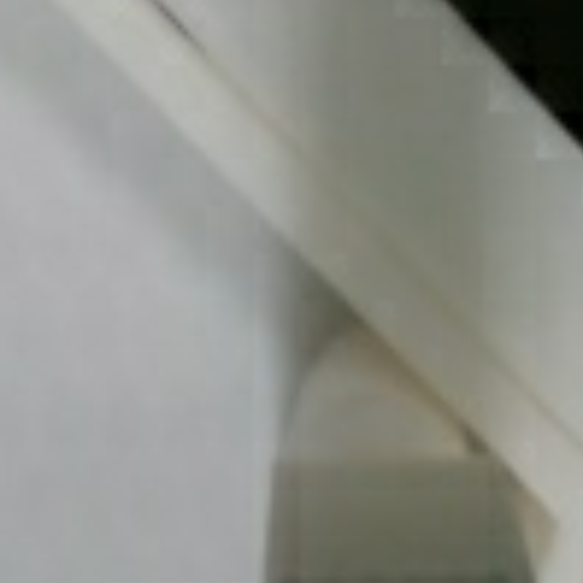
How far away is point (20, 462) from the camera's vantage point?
15.9cm

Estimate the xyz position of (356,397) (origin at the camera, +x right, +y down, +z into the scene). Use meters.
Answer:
(0.009, 0.008, 0.132)

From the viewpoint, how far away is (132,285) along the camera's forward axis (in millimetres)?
154

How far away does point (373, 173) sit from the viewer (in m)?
0.125

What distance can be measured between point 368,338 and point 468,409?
0.050 feet

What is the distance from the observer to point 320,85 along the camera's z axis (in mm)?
123

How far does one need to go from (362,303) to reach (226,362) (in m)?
0.034

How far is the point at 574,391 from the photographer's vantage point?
12.8cm

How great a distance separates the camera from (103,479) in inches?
6.24

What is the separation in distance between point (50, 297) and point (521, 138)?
0.256 feet

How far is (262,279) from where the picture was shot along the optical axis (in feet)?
0.501

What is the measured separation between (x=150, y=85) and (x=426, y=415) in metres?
0.047

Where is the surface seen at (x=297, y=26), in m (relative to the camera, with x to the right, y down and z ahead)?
(0.001, -0.020, 0.122)

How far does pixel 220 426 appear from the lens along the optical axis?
156 millimetres

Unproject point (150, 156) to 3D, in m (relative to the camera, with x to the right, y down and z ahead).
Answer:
(-0.023, -0.012, 0.151)

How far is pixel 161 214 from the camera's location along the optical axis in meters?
0.152

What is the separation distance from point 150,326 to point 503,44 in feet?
0.207
